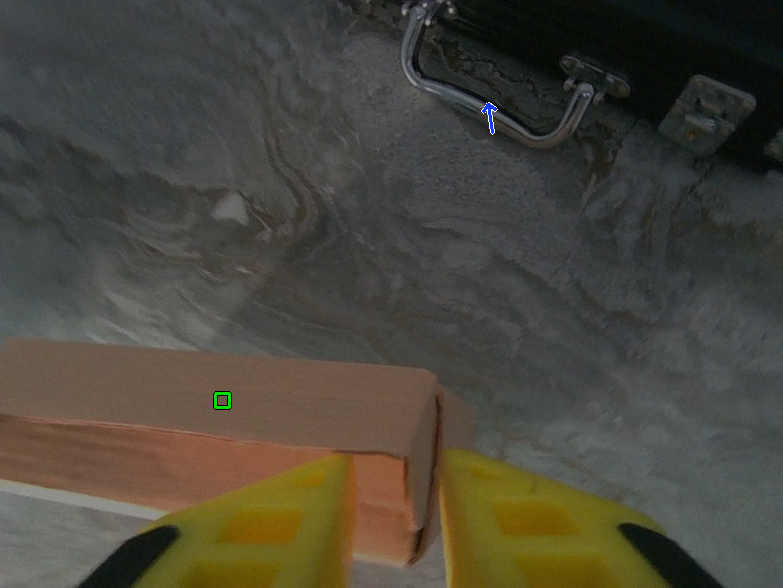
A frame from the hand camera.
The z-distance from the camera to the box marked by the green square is 5 in.
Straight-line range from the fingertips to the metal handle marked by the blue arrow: 8 in.
